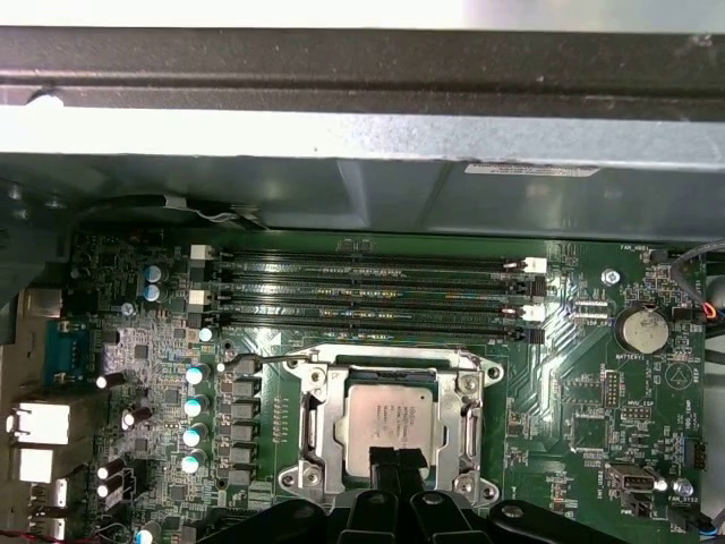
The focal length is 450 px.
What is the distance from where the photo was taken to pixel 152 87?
0.214 feet

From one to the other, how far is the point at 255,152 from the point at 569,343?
18.6 cm

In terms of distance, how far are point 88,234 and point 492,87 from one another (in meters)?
0.220

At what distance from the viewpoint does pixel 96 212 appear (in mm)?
174

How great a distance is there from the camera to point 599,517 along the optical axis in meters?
0.204

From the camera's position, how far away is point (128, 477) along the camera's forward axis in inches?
8.13

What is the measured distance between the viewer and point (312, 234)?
214 mm

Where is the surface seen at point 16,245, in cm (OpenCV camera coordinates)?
(-12.3, -1.2, 15.7)

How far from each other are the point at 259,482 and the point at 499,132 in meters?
0.202

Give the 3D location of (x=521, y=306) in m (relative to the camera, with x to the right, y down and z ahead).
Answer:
(0.071, 0.013, 0.199)

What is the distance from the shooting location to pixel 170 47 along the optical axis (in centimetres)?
6.4

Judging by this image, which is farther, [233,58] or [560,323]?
[560,323]

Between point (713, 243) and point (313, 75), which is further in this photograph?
point (713, 243)

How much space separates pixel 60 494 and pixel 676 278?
0.956 feet

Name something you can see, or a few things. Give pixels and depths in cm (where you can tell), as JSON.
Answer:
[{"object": "motherboard", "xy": [572, 375], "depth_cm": 20.6}, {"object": "cpu", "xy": [387, 423], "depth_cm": 20.2}, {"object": "pale strip label", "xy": [531, 170]}, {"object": "coin battery", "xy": [642, 329], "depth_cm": 19.9}]

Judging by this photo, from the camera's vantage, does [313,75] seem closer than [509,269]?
Yes

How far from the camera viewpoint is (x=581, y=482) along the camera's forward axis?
0.671 feet

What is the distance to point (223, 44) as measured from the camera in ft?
0.209
